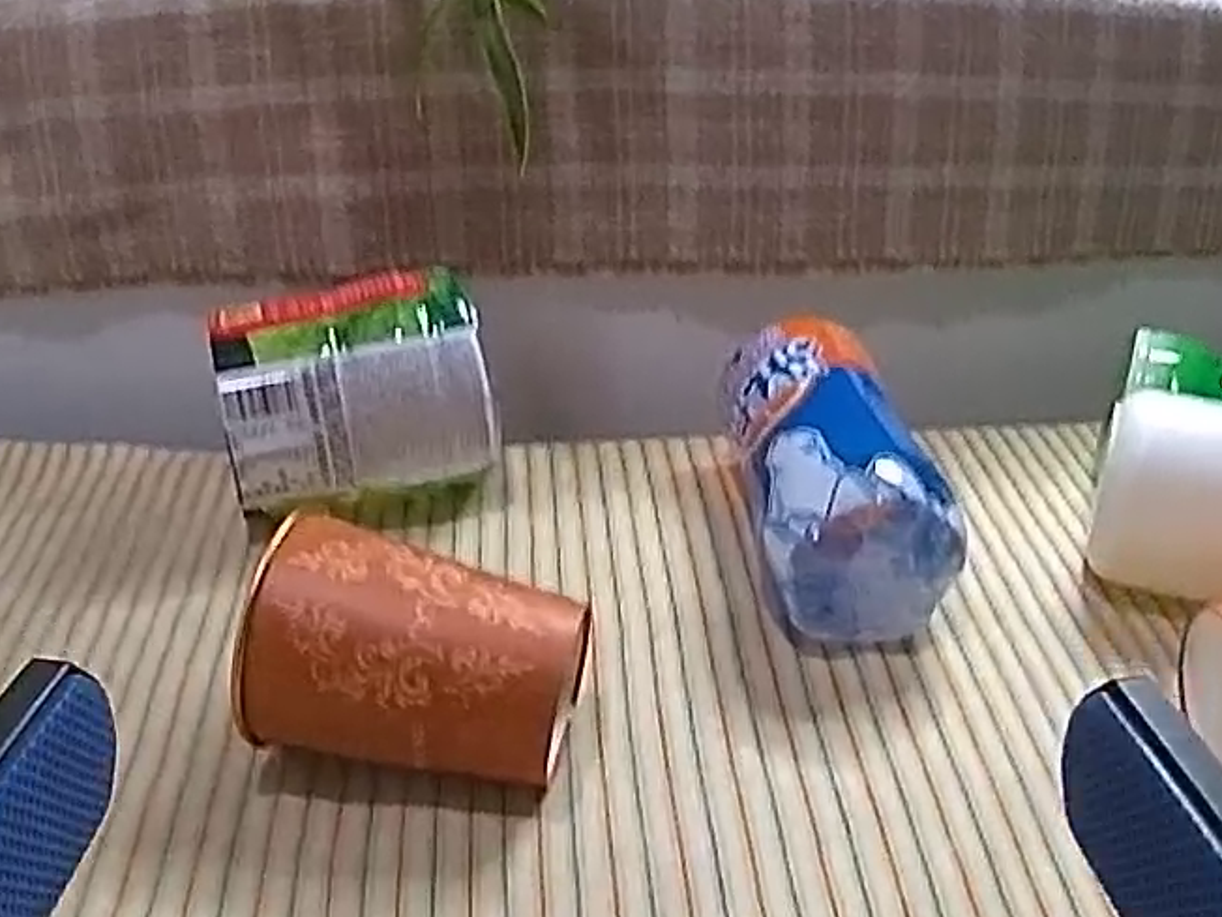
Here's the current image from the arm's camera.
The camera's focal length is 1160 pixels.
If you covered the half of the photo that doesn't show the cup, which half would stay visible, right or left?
Left.
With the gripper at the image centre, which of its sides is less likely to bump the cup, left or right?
Right.
